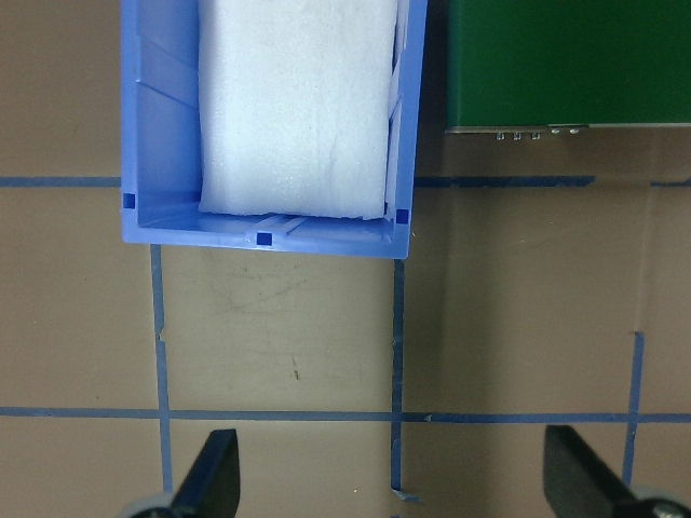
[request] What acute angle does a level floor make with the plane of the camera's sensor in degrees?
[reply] 9°
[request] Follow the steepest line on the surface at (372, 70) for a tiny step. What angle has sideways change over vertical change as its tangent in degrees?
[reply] 88°
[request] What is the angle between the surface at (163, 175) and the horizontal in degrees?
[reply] 86°
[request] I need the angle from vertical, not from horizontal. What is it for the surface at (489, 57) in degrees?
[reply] 88°
